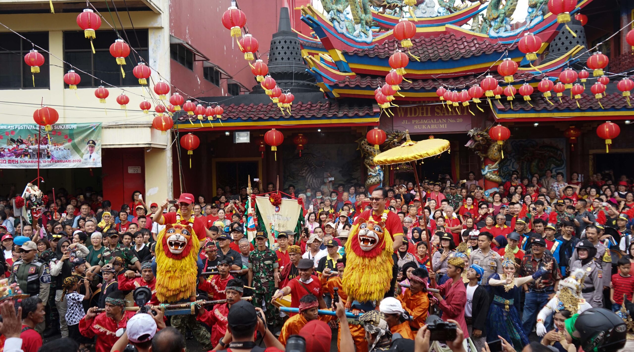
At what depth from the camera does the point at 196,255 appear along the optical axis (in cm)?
587

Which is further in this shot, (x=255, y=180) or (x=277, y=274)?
(x=255, y=180)

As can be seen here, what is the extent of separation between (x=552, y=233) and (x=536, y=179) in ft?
20.5

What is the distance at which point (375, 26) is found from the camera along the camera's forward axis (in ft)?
52.6

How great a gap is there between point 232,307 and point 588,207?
31.1 ft

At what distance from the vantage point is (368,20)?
14836 mm

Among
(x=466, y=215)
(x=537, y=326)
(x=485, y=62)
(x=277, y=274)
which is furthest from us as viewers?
(x=485, y=62)

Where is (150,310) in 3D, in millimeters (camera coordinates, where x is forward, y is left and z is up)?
(4008, 1426, -1153)

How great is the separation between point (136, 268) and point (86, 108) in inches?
322

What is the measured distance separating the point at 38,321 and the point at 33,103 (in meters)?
11.5

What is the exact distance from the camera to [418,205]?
1040 centimetres

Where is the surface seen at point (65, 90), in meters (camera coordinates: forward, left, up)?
(13.53, 7.30, 2.49)

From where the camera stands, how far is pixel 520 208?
32.5 ft

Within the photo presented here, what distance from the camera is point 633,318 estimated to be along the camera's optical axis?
399 cm

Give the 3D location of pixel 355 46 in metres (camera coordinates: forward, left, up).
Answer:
(14.12, -1.17, 3.93)

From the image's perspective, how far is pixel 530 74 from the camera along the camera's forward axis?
42.3 feet

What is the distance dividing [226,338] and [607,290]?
567 cm

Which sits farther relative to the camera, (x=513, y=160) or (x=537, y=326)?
(x=513, y=160)

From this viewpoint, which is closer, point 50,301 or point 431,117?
point 50,301

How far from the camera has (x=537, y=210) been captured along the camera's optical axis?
31.3 feet

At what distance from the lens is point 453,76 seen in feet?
43.8

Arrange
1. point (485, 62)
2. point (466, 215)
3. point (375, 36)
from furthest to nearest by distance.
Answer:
1. point (375, 36)
2. point (485, 62)
3. point (466, 215)

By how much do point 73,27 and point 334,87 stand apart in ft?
25.4
